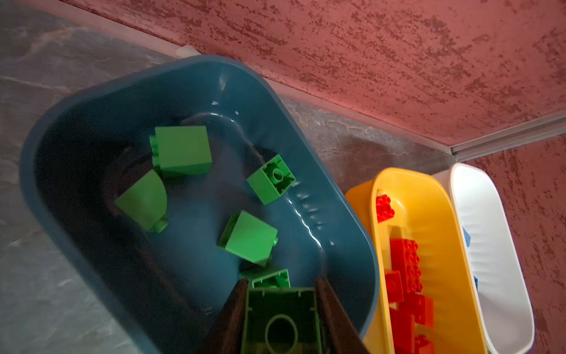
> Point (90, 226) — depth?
0.120 metres
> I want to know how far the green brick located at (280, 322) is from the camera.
0.077 metres
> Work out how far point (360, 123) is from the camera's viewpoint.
0.329 metres
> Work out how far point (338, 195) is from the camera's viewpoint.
0.181 metres
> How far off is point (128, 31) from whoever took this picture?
0.210 metres
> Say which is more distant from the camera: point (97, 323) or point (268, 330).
point (97, 323)
